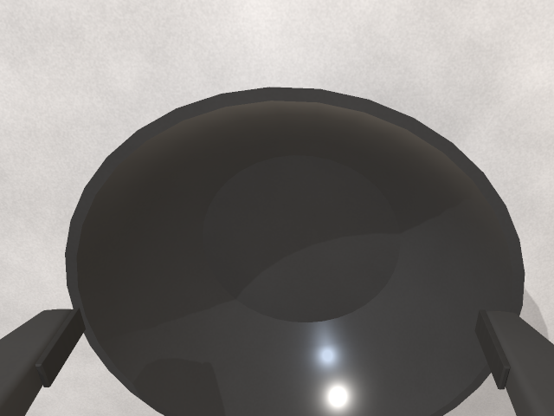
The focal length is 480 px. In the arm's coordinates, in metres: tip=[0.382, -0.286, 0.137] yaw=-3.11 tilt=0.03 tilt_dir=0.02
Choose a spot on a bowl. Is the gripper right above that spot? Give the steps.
Bowl: at (292, 260)
Going straight down, the gripper lands at: (292, 234)
Gap right in the image ≈ 0.000 m
Gap up in the image ≈ -0.010 m
Image right, in the arm's axes = (cos(yaw), sin(yaw)) = (cos(-3.11), sin(-3.11)) = (-1.000, -0.032)
Image up, in the arm's axes = (-sin(yaw), cos(yaw)) = (0.032, -1.000)
Move = gap right × image right + gap up × image up = 0.000 × (-1.000, -0.032) + (-0.010) × (0.032, -1.000) = (0.000, 0.010) m
New position = tip + move = (0.382, -0.286) + (0.000, 0.010) = (0.382, -0.276) m
Length of the move = √(0.000² + 0.010²) = 0.010 m
Lined up (within 0.02 m)? 0.010 < 0.02, so yes
